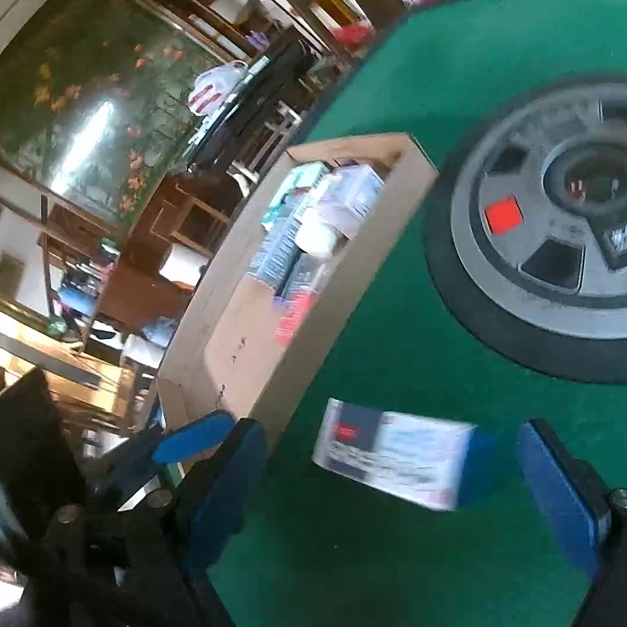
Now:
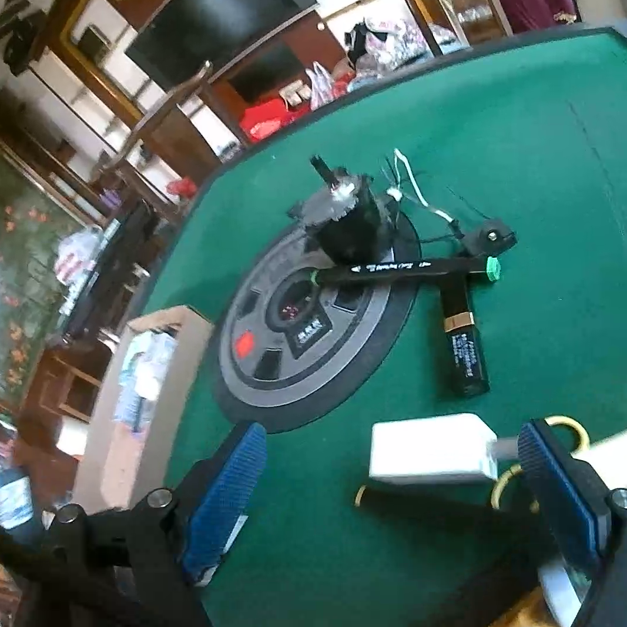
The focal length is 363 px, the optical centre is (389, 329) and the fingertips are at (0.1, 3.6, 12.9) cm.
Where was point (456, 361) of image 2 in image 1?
out of view
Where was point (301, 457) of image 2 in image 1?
[605, 436]
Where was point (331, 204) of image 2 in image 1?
out of view
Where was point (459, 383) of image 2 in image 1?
out of view
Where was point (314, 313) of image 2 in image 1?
out of view
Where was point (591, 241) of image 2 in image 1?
out of view
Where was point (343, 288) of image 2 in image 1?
out of view
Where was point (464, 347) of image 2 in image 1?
out of view
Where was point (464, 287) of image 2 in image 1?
out of view
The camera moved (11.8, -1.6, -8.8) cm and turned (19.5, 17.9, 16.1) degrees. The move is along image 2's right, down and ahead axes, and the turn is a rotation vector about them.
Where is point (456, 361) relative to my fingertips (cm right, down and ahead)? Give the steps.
In image 1: out of view, so can't triangulate
Depth by eye ≈ 18.3 cm
Right of the camera = (x - centre x) × depth / focal length = (456 - 389) × 18.3 / 363 = 3.4 cm
Down from the camera = (y - centre y) × depth / focal length = (361 - 329) × 18.3 / 363 = 1.6 cm
From the fingertips = (right, down, depth) - fingertips = (3.4, 1.6, 18.3) - (0.1, 3.6, 12.9) = (3.3, -2.0, 5.4) cm
If I closed now, would that point be between the fingertips? no
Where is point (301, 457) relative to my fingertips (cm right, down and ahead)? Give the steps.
In image 1: (605, 436)
Lens distortion: too large to triangulate
Depth by eye ≈ 21.9 cm
Right of the camera ≈ -5.6 cm
Down from the camera ≈ 8.2 cm
From the fingertips = (right, down, depth) - fingertips = (-5.6, 8.2, 21.9) - (0.1, 3.6, 12.9) = (-5.7, 4.6, 9.0) cm
If I closed now, would that point be between the fingertips? no
